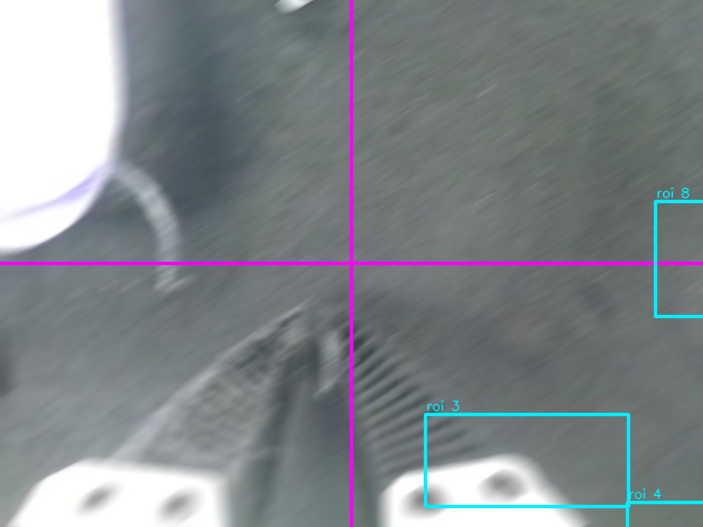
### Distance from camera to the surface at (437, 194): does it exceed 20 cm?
no

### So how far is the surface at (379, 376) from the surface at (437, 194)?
roughly 7.2 cm

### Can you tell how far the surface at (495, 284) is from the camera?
roughly 15.9 cm

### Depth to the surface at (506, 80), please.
roughly 16.4 cm

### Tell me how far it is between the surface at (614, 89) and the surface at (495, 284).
roughly 7.8 cm

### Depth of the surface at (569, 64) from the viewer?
roughly 16.7 cm

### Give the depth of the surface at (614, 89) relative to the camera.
roughly 16.7 cm

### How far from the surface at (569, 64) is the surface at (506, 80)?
roughly 2.3 cm

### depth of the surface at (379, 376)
roughly 11.0 cm

